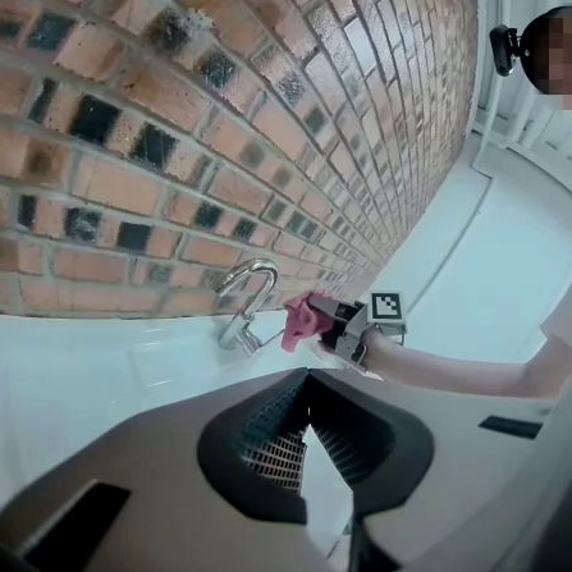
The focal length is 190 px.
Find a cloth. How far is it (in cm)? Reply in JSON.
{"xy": [303, 323], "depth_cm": 37.5}
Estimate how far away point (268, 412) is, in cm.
6.8
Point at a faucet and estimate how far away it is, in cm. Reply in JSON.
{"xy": [234, 334], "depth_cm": 42.1}
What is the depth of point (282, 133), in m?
0.278
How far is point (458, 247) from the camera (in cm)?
129.4
